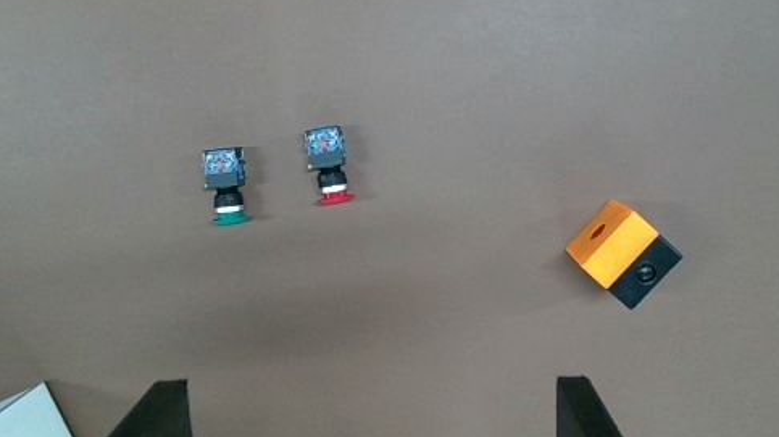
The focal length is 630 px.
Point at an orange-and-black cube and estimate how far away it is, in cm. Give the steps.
Pixel: (616, 249)
Opposite edges: (590, 221), (655, 283)
Size in the image = √((655 - 590)² + (283 - 221)²) = 90 px
Real size ≈ 8.7 cm
Depth = focal length × real size / size in the image = 630 × 8.7 / 90 = 60.9 cm
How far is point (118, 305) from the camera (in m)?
0.677
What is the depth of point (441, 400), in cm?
67.7
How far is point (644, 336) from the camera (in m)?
0.663
